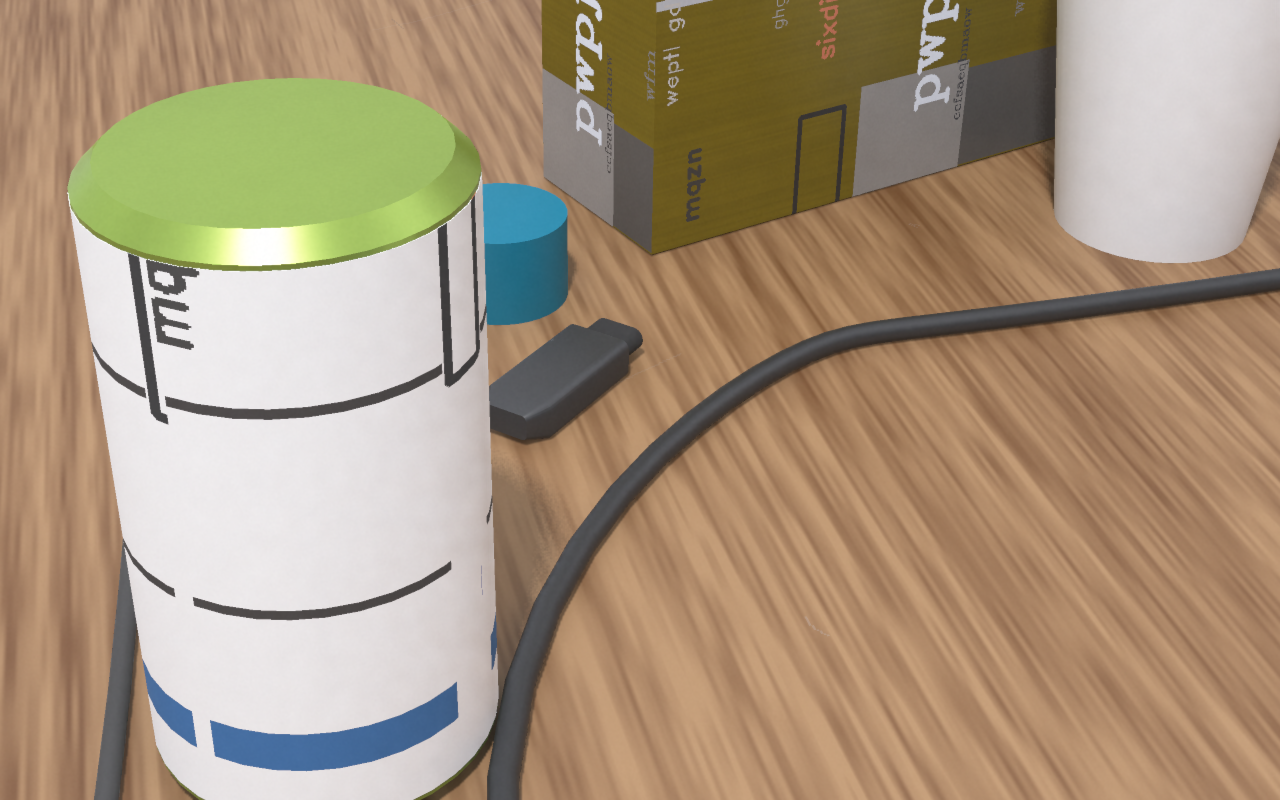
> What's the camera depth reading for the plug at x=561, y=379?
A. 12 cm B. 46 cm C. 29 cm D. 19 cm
B
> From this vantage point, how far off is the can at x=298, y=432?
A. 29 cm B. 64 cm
A
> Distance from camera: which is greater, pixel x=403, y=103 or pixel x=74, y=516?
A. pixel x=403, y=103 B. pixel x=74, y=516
B
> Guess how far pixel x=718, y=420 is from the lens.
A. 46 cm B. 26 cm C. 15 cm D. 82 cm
A
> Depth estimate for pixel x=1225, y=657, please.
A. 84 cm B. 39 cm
B
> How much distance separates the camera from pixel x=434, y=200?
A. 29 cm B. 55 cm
A
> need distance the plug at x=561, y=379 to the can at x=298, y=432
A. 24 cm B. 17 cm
B
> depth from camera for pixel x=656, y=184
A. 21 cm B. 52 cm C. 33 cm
B
